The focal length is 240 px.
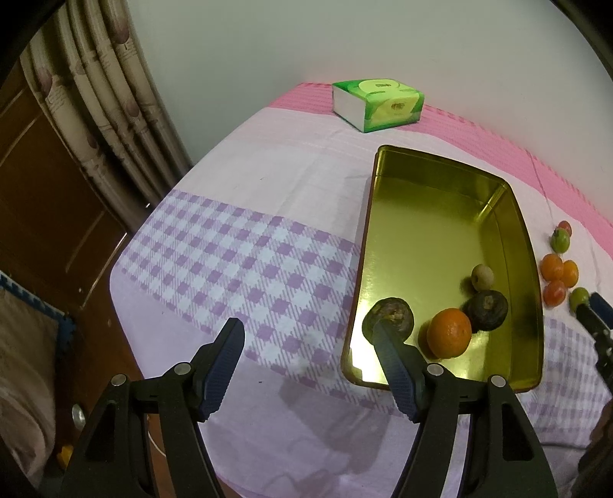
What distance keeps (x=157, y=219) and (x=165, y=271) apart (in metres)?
0.088

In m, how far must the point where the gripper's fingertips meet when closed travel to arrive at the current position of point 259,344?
0.075

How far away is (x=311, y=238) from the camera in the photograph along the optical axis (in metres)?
0.229

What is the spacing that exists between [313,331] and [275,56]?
613 millimetres

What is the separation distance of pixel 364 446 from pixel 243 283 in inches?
6.98

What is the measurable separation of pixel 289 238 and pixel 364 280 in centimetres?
8.3

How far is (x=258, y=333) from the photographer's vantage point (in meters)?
0.188

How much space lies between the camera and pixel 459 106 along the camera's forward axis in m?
0.342

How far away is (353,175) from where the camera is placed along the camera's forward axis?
272 millimetres

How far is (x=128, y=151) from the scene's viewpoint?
2.171 ft

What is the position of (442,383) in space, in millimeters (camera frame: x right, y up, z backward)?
(46, -43, -63)

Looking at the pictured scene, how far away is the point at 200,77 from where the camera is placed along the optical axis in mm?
537

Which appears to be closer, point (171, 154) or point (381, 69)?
point (381, 69)

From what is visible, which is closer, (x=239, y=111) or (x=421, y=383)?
(x=421, y=383)

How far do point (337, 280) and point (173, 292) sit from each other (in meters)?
0.165

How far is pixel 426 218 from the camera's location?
23.2cm

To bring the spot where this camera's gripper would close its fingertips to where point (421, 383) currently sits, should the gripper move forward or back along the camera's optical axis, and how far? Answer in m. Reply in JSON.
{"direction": "back", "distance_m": 0.065}

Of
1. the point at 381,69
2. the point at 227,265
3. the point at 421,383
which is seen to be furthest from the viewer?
the point at 381,69

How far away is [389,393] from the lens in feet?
0.512

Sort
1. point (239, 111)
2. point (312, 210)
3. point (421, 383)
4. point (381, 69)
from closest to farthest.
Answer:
point (421, 383), point (312, 210), point (381, 69), point (239, 111)

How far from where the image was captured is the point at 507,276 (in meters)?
0.190

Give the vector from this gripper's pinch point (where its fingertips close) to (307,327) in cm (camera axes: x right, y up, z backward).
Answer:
(0.0, -2.2, -5.7)

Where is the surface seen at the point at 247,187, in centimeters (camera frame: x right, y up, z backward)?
(-7.3, 8.6, -27.4)

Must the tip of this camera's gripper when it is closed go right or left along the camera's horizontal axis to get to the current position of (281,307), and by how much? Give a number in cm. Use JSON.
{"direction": "left", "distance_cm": 2.2}

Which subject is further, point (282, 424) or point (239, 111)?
point (239, 111)

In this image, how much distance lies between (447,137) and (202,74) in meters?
0.721

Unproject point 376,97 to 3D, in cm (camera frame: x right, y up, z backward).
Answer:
(10.1, 23.7, -27.7)
